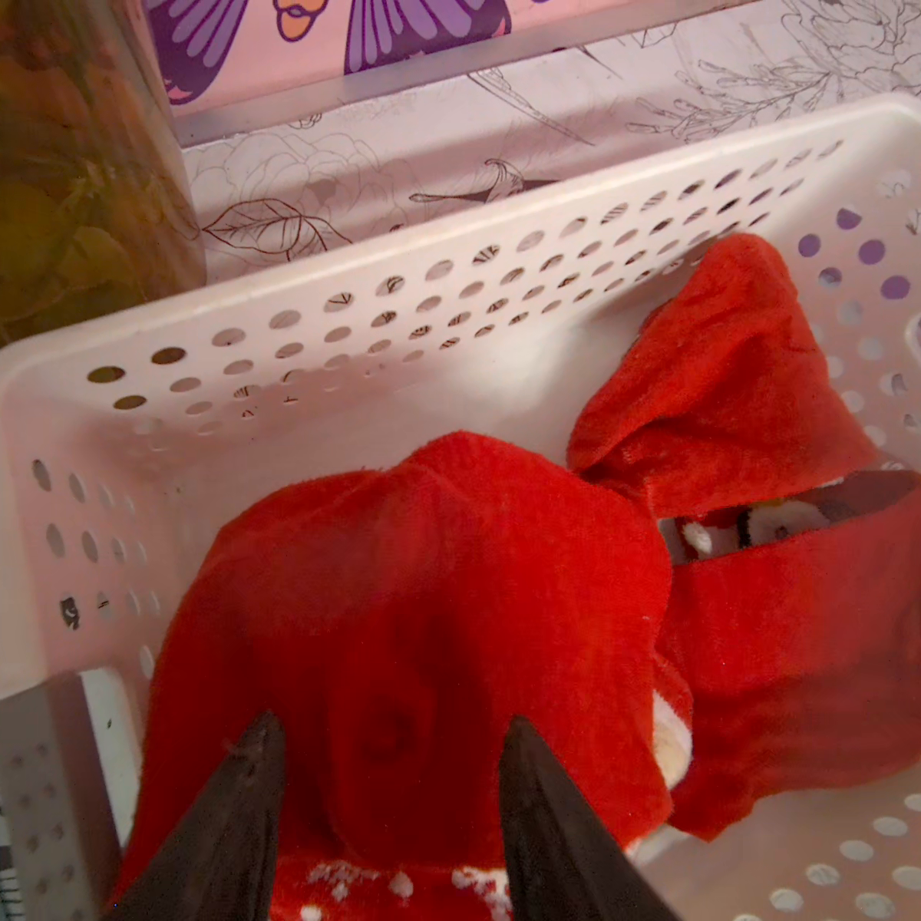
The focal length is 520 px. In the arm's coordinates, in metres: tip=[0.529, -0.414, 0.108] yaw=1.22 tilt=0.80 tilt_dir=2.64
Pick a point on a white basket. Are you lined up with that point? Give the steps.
White basket: pixel (242, 318)
Spot straight below the gripper: (357, 696)
Gap right in the image ≈ -0.036 m
Gap up in the image ≈ 0.086 m
Image right, in the arm's axes = (cos(yaw), sin(yaw)) = (cos(1.22), sin(1.22)) = (0.344, 0.939)
Image up, in the arm's axes = (-sin(yaw), cos(yaw)) = (-0.939, 0.344)
Move = gap right × image right + gap up × image up = -0.036 × (0.344, 0.939) + 0.086 × (-0.939, 0.344) = (-0.093, -0.004) m
Target = tip + move = (0.529, -0.414) + (-0.093, -0.004) = (0.436, -0.418) m
Length of the move = √((-0.093)² + (-0.004)²) = 0.093 m
Lined up (within 0.02 m)? 0.093 ≥ 0.02, so no
